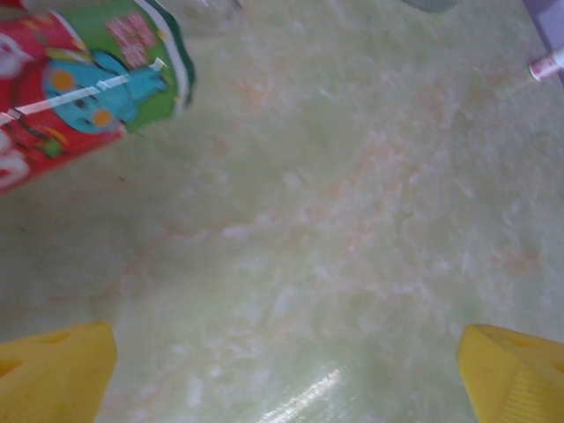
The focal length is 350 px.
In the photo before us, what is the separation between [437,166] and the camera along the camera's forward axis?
1.073ft

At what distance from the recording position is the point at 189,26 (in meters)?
0.24

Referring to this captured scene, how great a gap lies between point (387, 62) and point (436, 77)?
0.230ft

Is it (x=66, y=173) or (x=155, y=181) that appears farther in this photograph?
(x=155, y=181)

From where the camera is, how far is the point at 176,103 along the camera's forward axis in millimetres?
178

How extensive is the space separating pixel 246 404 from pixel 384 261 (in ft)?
0.47

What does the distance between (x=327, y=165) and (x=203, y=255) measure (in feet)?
0.39

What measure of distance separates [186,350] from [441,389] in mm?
199

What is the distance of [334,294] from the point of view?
0.24 m

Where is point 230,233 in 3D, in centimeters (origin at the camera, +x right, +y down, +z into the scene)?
(-3.2, 1.4, 21.7)

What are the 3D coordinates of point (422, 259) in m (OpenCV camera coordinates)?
(0.117, 0.040, 0.288)

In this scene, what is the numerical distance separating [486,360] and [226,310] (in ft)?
0.49

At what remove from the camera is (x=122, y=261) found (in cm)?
18.5

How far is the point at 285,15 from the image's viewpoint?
286 millimetres

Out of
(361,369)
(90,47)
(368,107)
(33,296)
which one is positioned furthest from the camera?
(368,107)

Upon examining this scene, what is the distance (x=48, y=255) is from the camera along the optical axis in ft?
0.56

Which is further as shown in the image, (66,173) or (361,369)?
(361,369)

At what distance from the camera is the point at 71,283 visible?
0.17 m

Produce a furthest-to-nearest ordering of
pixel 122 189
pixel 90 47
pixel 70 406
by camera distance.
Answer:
pixel 122 189 > pixel 90 47 > pixel 70 406

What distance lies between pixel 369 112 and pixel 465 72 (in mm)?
177

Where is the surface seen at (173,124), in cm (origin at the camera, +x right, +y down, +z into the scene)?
(-6.9, -5.5, 21.8)

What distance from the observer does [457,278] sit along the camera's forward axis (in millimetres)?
302

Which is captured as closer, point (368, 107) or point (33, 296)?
point (33, 296)
